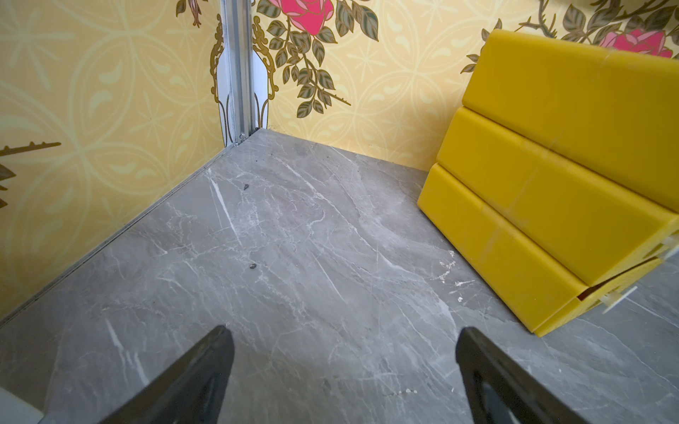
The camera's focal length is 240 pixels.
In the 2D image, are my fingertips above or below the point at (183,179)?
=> Below.
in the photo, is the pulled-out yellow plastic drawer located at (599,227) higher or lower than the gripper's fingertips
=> Higher.
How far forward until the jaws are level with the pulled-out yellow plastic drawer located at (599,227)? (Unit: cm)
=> 9.4 centimetres.
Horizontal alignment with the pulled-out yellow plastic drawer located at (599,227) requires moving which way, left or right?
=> Right.
